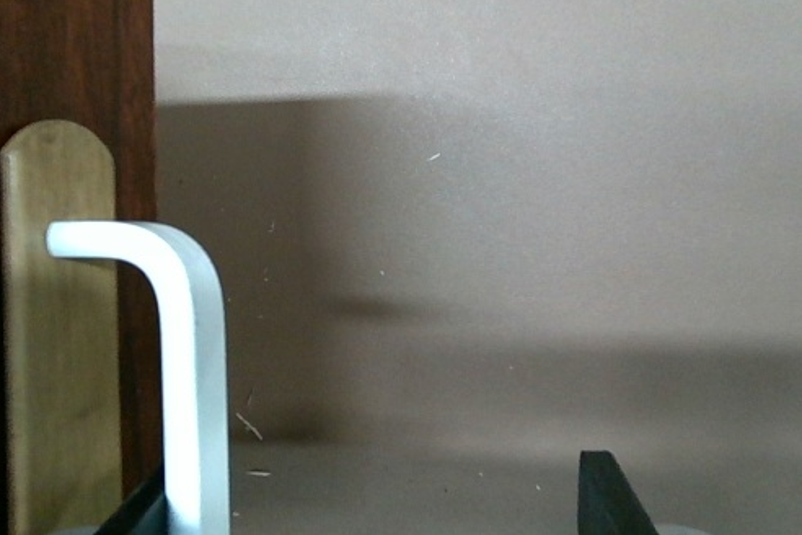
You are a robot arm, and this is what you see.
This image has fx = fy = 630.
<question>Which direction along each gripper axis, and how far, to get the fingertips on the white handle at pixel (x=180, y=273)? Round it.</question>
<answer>4 cm to the left, 6 cm up and 4 cm back</answer>
